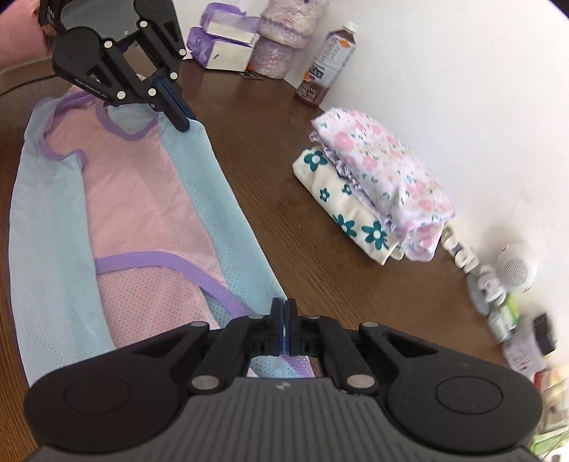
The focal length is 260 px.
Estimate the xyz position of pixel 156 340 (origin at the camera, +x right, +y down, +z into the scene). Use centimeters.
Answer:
(-4.0, 3.2, 7.3)

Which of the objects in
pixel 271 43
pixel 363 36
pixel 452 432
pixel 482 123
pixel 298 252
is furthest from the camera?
pixel 271 43

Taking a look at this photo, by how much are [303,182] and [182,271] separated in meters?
0.187

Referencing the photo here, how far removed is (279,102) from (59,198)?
423 mm

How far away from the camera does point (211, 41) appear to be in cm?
39.7

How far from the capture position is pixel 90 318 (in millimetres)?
132

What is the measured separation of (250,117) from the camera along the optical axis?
38.0 centimetres

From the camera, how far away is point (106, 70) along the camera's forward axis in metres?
0.140

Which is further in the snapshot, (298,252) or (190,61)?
(190,61)

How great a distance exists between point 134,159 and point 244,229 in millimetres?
141

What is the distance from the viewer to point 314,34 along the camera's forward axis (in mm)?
483

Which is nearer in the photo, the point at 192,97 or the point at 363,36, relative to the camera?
the point at 192,97

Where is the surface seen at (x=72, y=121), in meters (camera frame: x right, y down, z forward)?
(-0.254, -0.143, 0.218)

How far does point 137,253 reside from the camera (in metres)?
0.178

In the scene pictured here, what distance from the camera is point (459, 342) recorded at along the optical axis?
28.0 centimetres

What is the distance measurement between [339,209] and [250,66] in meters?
0.456

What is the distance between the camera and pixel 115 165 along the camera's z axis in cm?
21.5

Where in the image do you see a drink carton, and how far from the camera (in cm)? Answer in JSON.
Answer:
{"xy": [330, 60], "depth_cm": 43.7}
